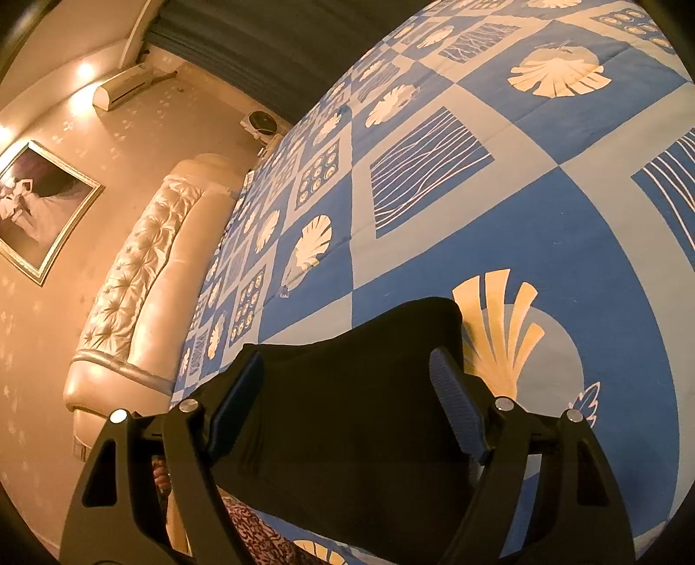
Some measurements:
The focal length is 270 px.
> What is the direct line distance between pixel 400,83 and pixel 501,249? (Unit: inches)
About 19.5 inches, straight-line.
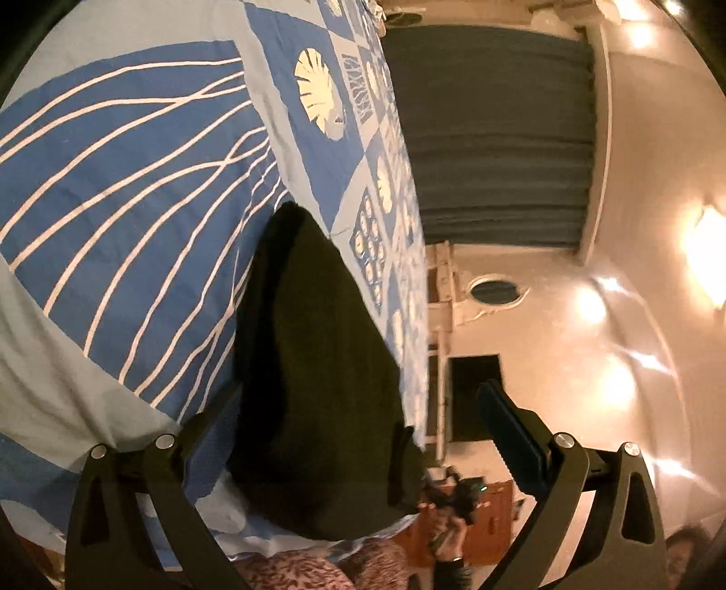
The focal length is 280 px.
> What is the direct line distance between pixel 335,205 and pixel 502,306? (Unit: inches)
About 126.4 inches, straight-line.
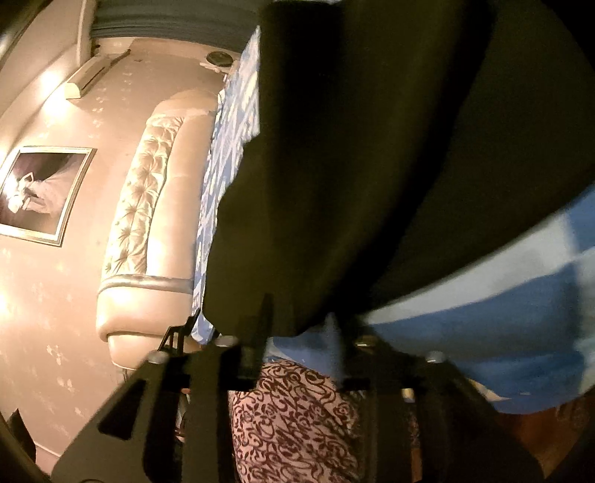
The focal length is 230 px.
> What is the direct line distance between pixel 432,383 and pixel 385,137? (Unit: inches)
About 4.0 inches, straight-line.
